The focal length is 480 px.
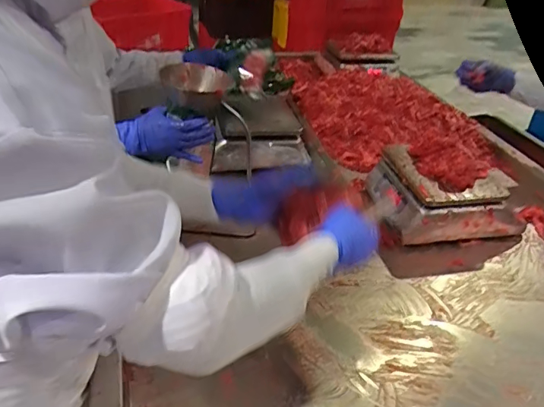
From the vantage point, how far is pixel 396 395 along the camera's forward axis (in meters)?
0.671

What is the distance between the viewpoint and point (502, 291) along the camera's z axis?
863 millimetres

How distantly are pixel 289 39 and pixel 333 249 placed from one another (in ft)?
6.038

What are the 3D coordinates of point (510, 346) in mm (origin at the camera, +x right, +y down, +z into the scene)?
(376, 226, 757)

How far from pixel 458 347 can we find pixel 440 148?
16.10 inches

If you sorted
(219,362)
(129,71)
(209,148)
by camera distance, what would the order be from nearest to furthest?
(219,362), (209,148), (129,71)

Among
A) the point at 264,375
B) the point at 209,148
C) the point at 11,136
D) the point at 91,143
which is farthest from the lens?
the point at 209,148

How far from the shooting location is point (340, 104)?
136.2cm

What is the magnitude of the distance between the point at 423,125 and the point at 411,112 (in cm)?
5.6

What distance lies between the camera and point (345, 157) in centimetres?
120.0

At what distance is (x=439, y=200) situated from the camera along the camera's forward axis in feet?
2.959

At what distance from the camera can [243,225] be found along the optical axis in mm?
913

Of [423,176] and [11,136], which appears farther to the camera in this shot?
[423,176]

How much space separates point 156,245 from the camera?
36.9 centimetres

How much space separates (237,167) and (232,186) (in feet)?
0.143

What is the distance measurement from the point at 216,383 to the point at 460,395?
0.346 m

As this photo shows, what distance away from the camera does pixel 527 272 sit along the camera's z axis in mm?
905

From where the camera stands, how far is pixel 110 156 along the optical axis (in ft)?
1.171

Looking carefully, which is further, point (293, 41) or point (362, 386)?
point (293, 41)

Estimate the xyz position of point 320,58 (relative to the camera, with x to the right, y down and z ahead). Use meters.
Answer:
(0.171, -0.516, 1.699)

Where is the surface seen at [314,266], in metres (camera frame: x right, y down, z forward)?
(0.046, 0.070, 0.527)

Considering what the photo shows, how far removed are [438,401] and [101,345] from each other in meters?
0.496

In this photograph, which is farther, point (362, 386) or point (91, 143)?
point (362, 386)
